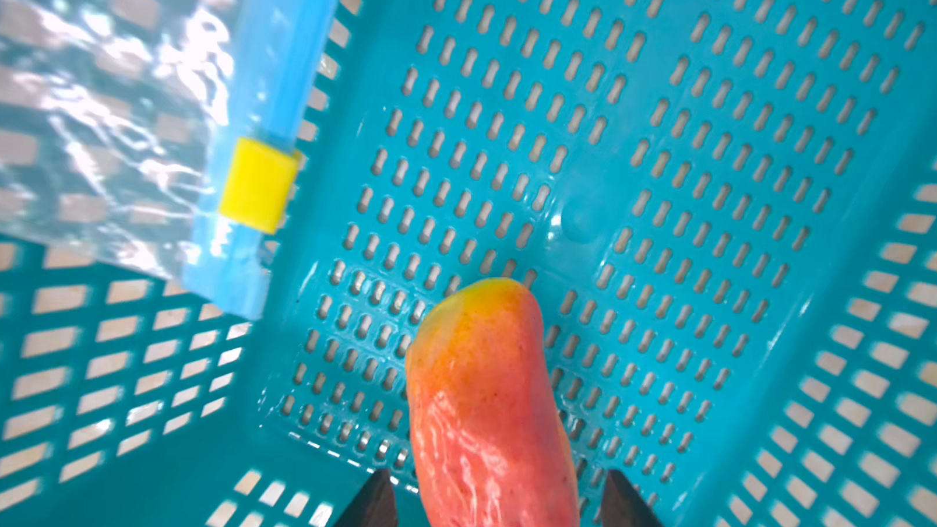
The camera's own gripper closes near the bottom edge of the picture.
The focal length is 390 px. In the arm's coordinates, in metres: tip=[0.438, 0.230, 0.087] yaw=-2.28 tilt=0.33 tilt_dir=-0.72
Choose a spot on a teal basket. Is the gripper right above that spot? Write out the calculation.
Teal basket: at (751, 145)
Going straight down, the gripper lands at: (505, 447)
Error right in the picture ≈ 0.092 m
Error up in the picture ≈ 0.089 m
Picture right, in the arm's axes = (cos(yaw), sin(yaw)) = (cos(-2.28), sin(-2.28)) = (-0.651, -0.759)
Picture up, in the arm's axes = (-sin(yaw), cos(yaw)) = (0.759, -0.651)
Move = error right × picture right + error up × picture up = 0.092 × (-0.651, -0.759) + 0.089 × (0.759, -0.651) = (0.008, -0.128) m
Goal = tip + move = (0.438, 0.230) + (0.008, -0.128) = (0.446, 0.102) m
Length of the move = √(0.008² + (-0.128)²) = 0.128 m
Lined up (within 0.02 m)? 0.128 ≥ 0.02, so no
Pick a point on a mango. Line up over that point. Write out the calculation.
Mango: at (490, 446)
Going straight down, the gripper lands at: (505, 447)
Error right in the picture ≈ -0.004 m
Error up in the picture ≈ 0.000 m
Picture right, in the arm's axes = (cos(yaw), sin(yaw)) = (cos(-2.28), sin(-2.28)) = (-0.651, -0.759)
Picture up, in the arm's axes = (-sin(yaw), cos(yaw)) = (0.759, -0.651)
Move = error right × picture right + error up × picture up = -0.004 × (-0.651, -0.759) + 0.000 × (0.759, -0.651) = (0.003, 0.003) m
Goal = tip + move = (0.438, 0.230) + (0.003, 0.003) = (0.441, 0.233) m
Length of the move = √(0.003² + 0.003²) = 0.004 m
Lined up already (within 0.02 m)? 0.004 < 0.02, so yes
